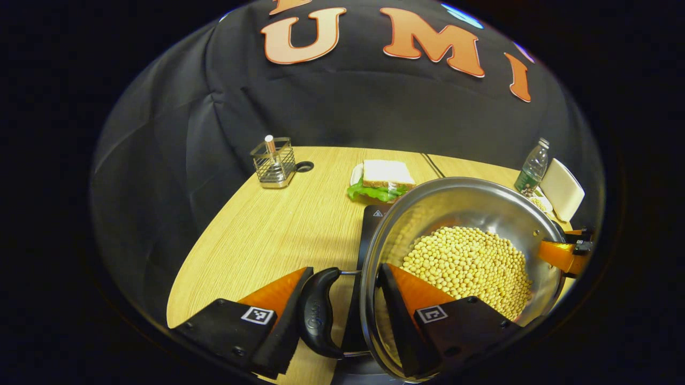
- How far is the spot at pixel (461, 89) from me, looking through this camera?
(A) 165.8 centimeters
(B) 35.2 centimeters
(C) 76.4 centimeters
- B
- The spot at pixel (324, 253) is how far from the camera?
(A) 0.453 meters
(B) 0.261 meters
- B
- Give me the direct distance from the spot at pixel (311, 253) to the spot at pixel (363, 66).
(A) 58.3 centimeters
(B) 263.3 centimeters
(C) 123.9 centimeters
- A
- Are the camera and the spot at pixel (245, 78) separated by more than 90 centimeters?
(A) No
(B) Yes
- A
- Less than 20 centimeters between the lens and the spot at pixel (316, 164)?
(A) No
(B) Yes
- A
